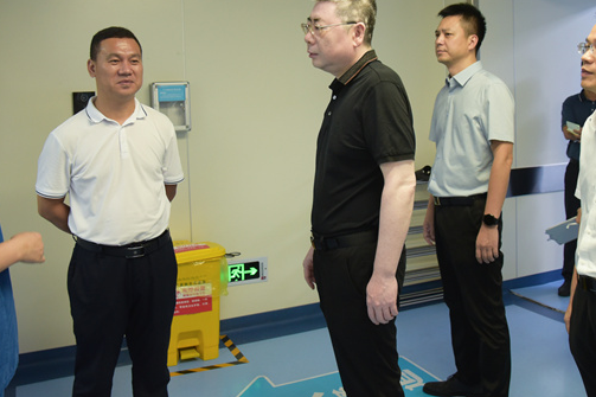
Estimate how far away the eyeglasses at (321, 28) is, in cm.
182.5
